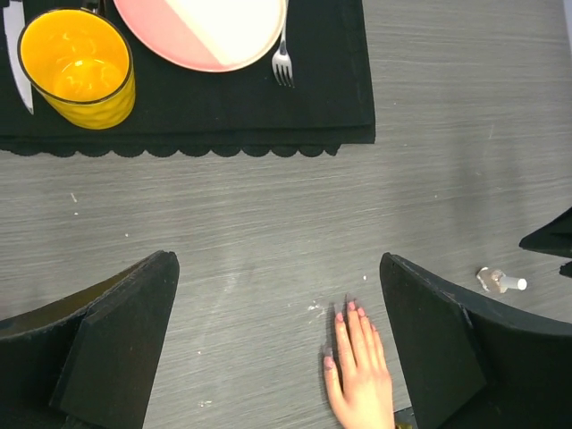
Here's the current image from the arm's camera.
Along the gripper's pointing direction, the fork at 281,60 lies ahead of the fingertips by 37 cm.
